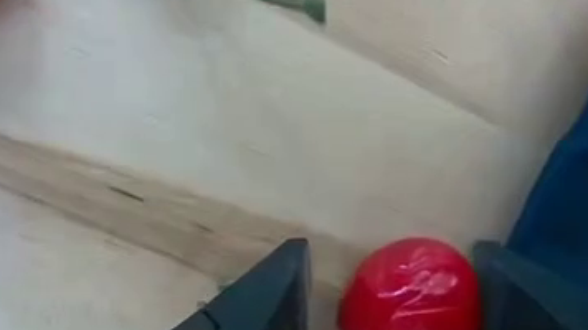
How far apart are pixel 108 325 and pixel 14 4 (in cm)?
6.5

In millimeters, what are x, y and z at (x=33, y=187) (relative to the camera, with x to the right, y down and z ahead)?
(-50, 4, 110)

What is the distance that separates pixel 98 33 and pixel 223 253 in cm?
4.7

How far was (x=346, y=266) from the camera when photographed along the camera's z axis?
0.354 feet

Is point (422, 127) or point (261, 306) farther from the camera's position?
point (422, 127)

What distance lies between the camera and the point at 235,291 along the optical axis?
0.080 meters

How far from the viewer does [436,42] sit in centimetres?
9.6

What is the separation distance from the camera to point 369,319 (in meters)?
0.095

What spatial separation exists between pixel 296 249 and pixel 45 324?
2.28 inches

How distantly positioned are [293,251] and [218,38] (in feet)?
0.134

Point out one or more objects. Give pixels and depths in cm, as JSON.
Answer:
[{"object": "red berry", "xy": [408, 309], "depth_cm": 9.3}]

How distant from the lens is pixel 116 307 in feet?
0.377

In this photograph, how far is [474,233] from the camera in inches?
4.09

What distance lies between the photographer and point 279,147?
10.3 centimetres

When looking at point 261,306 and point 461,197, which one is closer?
point 261,306

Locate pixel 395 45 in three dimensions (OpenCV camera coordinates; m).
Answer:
(0.019, -0.022, 0.097)

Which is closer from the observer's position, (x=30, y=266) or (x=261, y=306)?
(x=261, y=306)

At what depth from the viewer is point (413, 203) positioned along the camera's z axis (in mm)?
103
